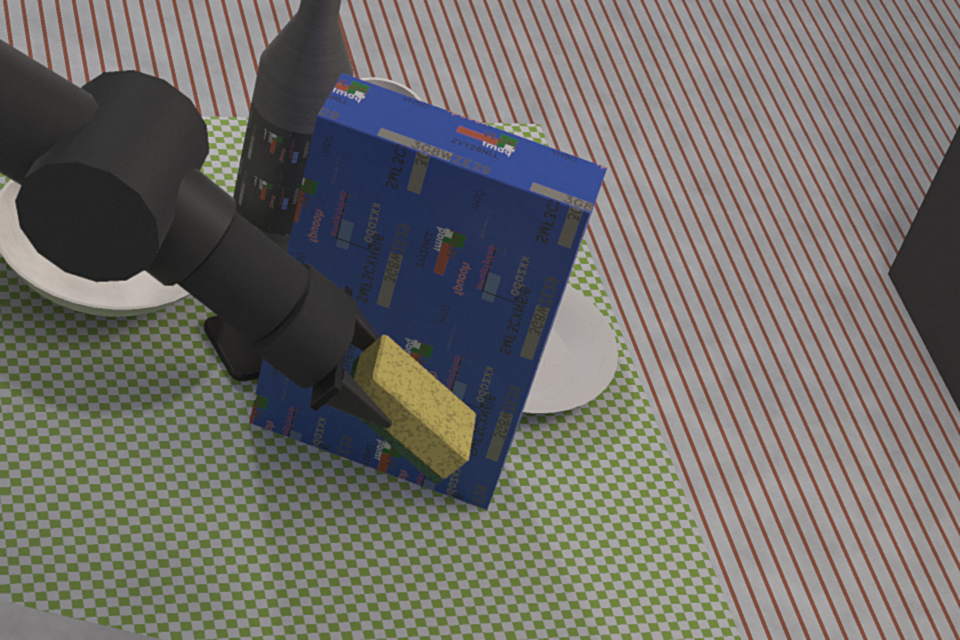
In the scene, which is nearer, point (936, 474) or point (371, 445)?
point (371, 445)

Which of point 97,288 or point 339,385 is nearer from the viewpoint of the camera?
point 339,385

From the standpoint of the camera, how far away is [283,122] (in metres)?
1.710

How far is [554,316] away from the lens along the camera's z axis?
60.75 inches

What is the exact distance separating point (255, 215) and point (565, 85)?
5.204 feet

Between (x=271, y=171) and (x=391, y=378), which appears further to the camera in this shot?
(x=271, y=171)

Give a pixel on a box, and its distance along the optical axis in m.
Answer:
(434,265), 1.531 m

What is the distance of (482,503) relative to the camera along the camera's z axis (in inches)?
65.76

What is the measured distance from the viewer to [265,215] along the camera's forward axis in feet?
5.826

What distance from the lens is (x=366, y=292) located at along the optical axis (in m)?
1.565

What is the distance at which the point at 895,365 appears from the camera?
3.011 metres

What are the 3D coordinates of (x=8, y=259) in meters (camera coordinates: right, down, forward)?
(-0.369, -0.047, 1.689)

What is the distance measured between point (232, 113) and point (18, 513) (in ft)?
5.162

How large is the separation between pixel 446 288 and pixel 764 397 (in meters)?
1.426

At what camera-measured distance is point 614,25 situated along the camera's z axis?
345.6 centimetres

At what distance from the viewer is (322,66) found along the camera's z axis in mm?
1685

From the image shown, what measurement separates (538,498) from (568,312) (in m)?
0.209

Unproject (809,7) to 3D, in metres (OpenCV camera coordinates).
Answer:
(0.554, -0.525, 3.624)
